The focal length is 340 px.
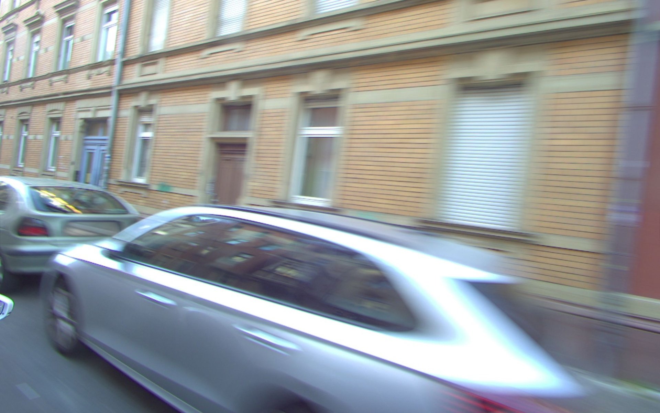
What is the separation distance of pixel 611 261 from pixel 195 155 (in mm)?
8131

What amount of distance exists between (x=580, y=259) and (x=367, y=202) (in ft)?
9.99

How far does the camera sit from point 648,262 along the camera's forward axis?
3.93 m

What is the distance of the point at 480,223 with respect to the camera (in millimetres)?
5056

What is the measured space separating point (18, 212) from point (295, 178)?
420cm

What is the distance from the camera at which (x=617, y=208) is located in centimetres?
409

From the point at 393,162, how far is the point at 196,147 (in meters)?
5.14

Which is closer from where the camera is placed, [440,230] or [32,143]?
[440,230]

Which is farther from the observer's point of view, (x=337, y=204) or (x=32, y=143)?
(x=32, y=143)

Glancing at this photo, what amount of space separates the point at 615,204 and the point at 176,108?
30.1 feet

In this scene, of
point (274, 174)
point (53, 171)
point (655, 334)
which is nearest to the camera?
point (655, 334)

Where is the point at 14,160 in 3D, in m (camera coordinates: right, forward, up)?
(-13.65, 14.61, 2.30)

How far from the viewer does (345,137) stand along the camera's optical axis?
19.9 feet

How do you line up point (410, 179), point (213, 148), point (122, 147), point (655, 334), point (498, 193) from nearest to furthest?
point (655, 334) → point (498, 193) → point (410, 179) → point (213, 148) → point (122, 147)

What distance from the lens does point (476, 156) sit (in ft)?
16.8

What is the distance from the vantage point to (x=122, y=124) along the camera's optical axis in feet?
33.2

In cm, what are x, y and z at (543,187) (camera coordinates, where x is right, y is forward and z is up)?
(282, 452, 36)

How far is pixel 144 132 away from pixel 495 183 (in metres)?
9.63

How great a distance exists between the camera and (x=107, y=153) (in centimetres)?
1024

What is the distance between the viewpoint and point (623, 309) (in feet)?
13.1

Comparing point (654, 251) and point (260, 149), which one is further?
point (260, 149)

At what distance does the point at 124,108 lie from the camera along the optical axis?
1015 centimetres

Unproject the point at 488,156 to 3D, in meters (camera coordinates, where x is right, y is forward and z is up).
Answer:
(2.32, 5.00, 0.84)
